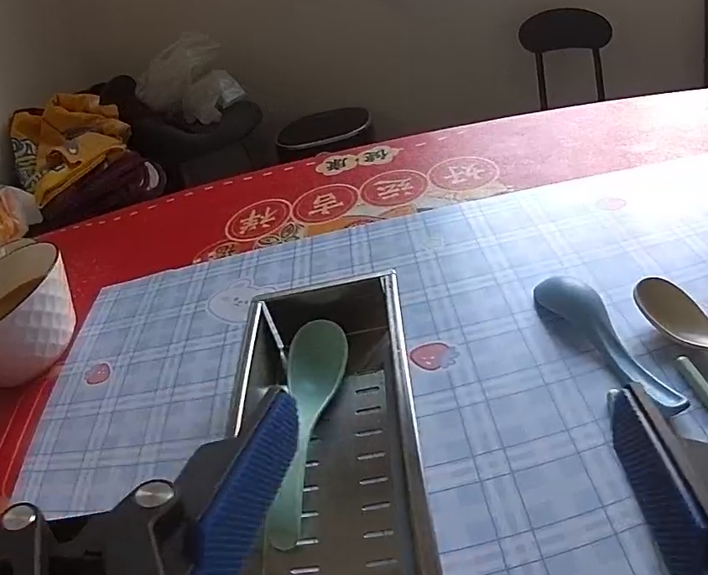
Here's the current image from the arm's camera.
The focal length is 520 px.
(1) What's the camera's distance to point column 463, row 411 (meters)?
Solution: Somewhere near 0.274 m.
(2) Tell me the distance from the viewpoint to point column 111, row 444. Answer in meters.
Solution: About 0.315 m.
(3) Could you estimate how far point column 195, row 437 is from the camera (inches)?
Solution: Close to 12.1 in.
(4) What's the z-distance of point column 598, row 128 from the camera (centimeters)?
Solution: Close to 53.3 cm.
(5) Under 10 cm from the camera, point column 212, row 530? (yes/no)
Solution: Yes
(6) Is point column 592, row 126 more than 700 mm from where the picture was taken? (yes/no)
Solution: No
